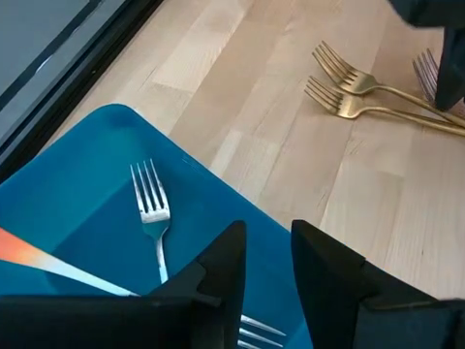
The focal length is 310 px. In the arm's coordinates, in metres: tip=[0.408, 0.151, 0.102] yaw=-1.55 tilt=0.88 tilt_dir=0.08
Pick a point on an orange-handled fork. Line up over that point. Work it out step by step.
Orange-handled fork: at (13, 253)
Where the gripper would land: (267, 291)
Error right in the picture ≈ -0.139 m
Error up in the picture ≈ 0.012 m
Picture right, in the arm's axes = (cos(yaw), sin(yaw)) = (cos(-1.55), sin(-1.55)) = (0.021, -1.000)
Picture up, in the arm's axes = (-sin(yaw), cos(yaw)) = (1.000, 0.021)
Move = error right · picture right + error up · picture up = -0.139 · (0.021, -1.000) + 0.012 · (1.000, 0.021) = (0.009, 0.139) m
Target = tip + move = (0.408, 0.151) + (0.009, 0.139) = (0.417, 0.290) m
Distance to move = √(0.009² + 0.139²) = 0.139 m
Already lined up (within 0.02 m)? 0.139 ≥ 0.02, so no
